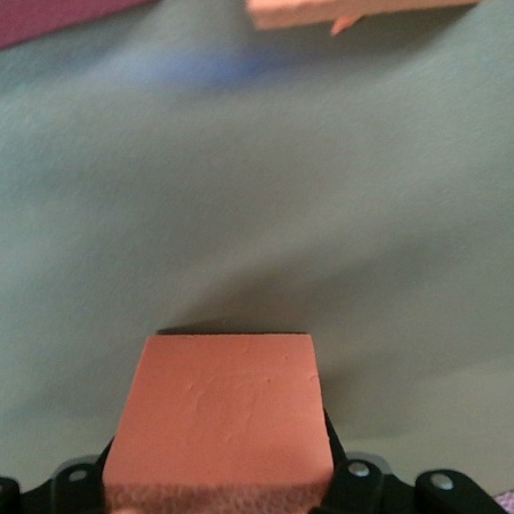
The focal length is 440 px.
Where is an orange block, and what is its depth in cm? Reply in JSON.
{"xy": [222, 446], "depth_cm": 11.2}
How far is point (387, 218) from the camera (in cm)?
14.1
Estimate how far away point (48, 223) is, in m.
0.143
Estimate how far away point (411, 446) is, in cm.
18.7
